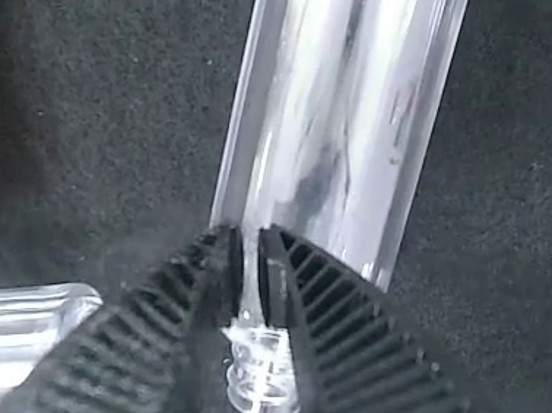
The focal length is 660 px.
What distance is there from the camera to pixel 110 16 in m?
0.161

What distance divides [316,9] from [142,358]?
0.078 m

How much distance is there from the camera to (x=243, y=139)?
156mm

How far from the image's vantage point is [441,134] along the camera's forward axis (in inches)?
6.38

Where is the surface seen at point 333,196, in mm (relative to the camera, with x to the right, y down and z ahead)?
(13, -2, 145)

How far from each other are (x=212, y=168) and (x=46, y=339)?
6.2 centimetres

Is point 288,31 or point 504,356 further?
point 504,356

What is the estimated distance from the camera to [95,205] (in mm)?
174

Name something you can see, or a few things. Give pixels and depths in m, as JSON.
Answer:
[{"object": "tall bottle", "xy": [343, 94], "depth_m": 0.137}]

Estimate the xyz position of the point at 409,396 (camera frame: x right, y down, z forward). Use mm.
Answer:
(18, 26, 91)

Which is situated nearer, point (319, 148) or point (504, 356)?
point (319, 148)

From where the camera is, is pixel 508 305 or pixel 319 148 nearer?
pixel 319 148

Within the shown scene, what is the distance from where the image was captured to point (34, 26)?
0.536 ft

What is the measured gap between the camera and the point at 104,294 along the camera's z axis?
0.591 feet

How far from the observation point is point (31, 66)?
0.545 ft

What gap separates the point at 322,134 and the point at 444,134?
3.9cm

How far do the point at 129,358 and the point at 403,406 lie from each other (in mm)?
39

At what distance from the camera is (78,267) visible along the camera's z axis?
0.179 meters
